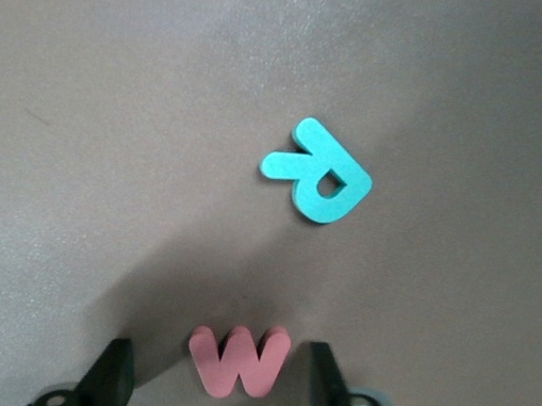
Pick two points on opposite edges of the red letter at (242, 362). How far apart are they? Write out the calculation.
Real size ≈ 3.2 cm
Opposite edges: (193, 362), (283, 362)
Apparent size = 283 − 193 = 90 px
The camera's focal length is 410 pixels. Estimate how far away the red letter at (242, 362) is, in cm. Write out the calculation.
Depth = focal length × real size / apparent size = 410 × 3.2 / 90 = 14.6 cm
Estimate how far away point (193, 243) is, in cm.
14.8
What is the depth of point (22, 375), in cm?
14.9
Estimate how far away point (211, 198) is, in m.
0.15
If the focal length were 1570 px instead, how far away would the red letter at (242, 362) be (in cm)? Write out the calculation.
Depth = focal length × real size / apparent size = 1570 × 3.2 / 90 = 55.8 cm
